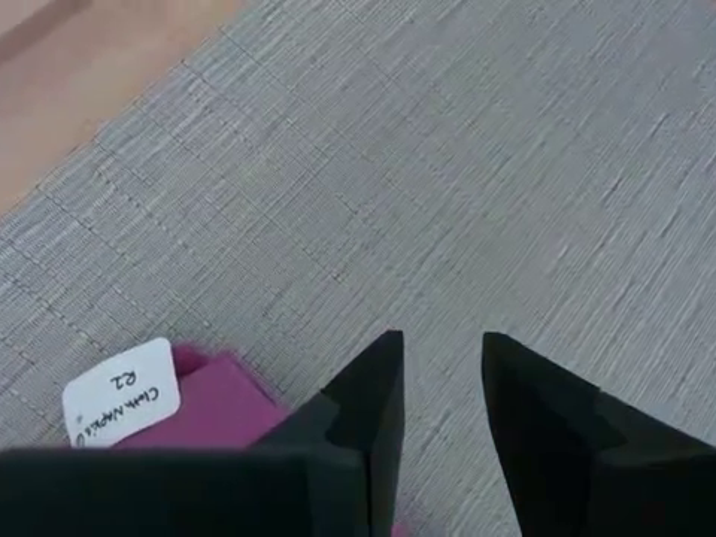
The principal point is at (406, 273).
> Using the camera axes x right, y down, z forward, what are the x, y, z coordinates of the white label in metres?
(-0.120, 0.049, 0.202)
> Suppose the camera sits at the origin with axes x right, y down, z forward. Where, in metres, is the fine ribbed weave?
(0.063, -0.043, 0.262)
